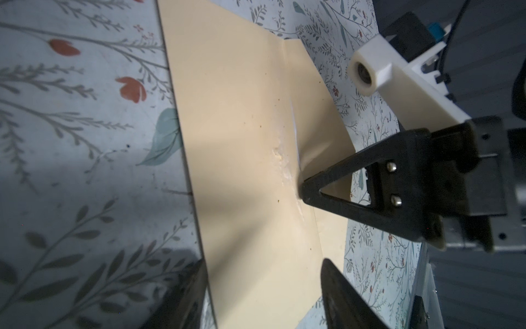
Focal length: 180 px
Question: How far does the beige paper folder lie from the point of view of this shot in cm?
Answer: 13.8 centimetres

